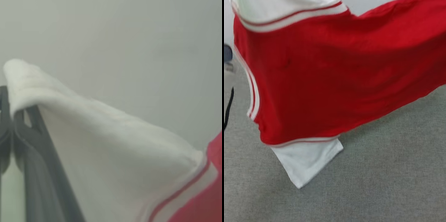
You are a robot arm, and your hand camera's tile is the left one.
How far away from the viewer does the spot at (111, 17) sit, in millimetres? 639
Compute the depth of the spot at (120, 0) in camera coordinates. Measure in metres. 0.648
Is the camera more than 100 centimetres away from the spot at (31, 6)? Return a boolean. false
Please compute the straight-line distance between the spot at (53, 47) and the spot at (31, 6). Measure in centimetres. 10.4
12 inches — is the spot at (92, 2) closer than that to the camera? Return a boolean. false
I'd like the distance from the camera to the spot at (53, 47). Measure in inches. 22.4
